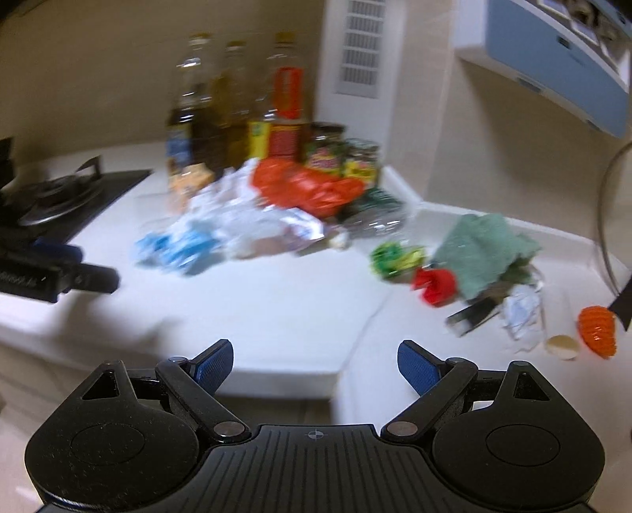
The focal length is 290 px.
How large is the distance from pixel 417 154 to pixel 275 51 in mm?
300

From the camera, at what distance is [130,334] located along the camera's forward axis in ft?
0.692

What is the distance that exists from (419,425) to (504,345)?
246 mm

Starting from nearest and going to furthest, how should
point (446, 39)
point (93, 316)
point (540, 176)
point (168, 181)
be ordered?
point (93, 316)
point (446, 39)
point (540, 176)
point (168, 181)

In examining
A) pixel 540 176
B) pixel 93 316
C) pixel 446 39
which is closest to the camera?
pixel 93 316

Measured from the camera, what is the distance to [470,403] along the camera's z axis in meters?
0.074

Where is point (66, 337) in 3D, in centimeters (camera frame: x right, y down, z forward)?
(-22.2, 5.9, 19.2)

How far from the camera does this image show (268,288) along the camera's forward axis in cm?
28.3

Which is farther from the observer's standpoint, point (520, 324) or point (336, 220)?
point (336, 220)

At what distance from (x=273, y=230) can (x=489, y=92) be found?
0.323 meters

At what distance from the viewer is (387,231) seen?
13.45 inches

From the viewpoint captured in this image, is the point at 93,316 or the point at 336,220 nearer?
the point at 93,316

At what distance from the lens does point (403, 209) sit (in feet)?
1.175

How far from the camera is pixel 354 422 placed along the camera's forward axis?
0.572ft

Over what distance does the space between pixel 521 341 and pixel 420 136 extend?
0.296 metres

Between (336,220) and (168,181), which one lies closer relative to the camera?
(336,220)

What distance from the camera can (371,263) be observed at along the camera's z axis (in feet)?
1.103

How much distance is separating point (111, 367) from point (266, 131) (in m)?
0.465

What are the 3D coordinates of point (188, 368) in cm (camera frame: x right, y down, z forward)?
(-4.3, 3.3, 9.1)

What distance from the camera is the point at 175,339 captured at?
0.215 metres

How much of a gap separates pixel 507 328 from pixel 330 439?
0.289m

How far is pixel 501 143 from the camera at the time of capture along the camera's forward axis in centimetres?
31.1

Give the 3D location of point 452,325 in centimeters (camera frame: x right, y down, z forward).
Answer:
(13.0, 5.0, 25.2)
